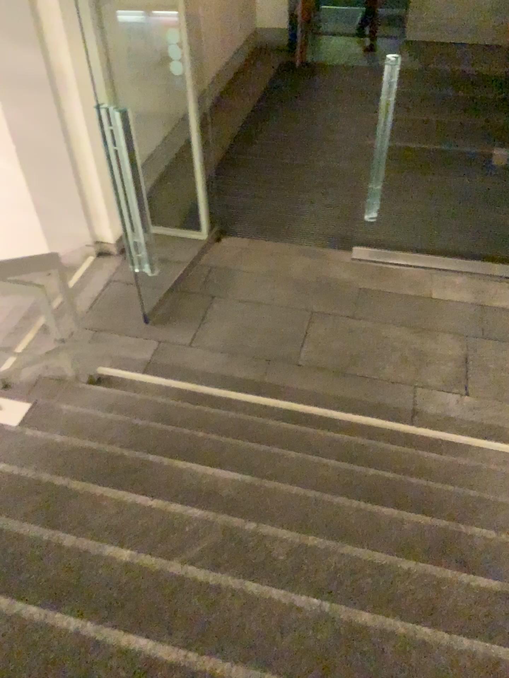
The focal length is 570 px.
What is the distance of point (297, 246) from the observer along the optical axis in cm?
478

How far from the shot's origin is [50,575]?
1811mm

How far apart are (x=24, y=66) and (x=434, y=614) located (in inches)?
156

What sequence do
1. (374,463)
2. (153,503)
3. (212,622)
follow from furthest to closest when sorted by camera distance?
(374,463) > (153,503) > (212,622)

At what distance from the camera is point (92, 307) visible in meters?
4.30

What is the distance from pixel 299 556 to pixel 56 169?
3456 millimetres

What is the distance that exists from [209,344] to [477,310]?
199 centimetres

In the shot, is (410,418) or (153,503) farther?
(410,418)

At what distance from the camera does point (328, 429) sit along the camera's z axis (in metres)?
3.13

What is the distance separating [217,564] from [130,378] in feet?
5.90

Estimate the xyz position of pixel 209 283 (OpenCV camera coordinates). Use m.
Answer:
(-0.35, -0.38, 4.48)

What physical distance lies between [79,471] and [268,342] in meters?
1.86

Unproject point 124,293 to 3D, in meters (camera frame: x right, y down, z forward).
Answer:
(-1.00, -0.29, 4.40)

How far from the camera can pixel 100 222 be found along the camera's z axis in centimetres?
463

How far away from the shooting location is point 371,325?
4.07 m

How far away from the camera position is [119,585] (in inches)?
70.6

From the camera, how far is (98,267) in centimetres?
466

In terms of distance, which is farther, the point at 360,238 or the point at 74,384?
the point at 360,238

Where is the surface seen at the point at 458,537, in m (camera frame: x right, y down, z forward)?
(0.82, 0.82, 2.26)

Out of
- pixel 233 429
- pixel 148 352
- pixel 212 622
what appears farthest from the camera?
pixel 148 352

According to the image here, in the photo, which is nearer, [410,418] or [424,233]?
[410,418]

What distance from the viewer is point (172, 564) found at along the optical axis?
186 cm

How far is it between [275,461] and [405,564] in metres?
0.84
